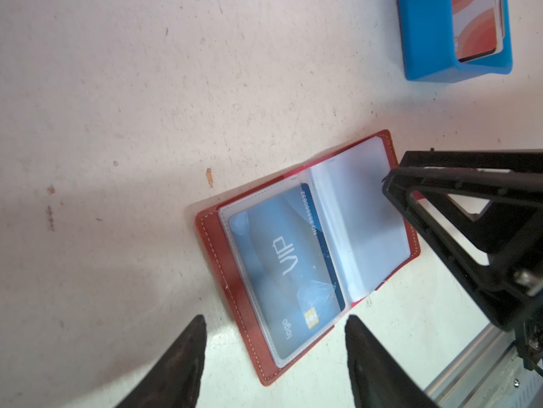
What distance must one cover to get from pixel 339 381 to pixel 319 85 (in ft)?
0.641

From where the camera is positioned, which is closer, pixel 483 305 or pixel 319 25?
pixel 483 305

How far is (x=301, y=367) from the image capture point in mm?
151

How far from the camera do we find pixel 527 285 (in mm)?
91

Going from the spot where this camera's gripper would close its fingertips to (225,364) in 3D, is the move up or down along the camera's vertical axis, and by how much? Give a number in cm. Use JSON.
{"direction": "down", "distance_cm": 3.5}

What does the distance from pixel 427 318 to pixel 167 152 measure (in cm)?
24.9

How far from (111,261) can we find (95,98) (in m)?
0.069

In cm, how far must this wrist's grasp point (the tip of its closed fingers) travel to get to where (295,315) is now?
4.7

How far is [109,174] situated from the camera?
0.106m

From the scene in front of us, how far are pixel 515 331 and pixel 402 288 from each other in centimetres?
22.7

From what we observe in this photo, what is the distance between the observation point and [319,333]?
14.7 cm

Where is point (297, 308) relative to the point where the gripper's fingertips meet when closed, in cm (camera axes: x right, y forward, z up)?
(1.4, 4.4, -1.0)

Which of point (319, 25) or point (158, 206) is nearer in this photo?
point (158, 206)

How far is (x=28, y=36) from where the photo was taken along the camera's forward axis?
0.310ft

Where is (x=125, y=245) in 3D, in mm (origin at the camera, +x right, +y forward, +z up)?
(-69, 110, -18)

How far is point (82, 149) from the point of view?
102mm

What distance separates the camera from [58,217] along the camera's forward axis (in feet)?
0.326

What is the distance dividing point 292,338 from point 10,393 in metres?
0.125

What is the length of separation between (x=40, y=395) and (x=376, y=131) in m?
0.233

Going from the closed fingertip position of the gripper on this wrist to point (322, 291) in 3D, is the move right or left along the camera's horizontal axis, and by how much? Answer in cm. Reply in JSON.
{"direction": "right", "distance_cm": 3.1}

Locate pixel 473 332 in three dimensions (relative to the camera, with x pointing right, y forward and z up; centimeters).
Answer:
(21.7, 24.1, -12.8)

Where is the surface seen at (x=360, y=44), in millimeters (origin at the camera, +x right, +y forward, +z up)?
(67, 168, 112)

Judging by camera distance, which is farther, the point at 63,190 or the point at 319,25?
the point at 319,25

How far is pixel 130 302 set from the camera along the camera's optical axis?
111 mm

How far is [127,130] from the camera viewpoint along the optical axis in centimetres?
10.9
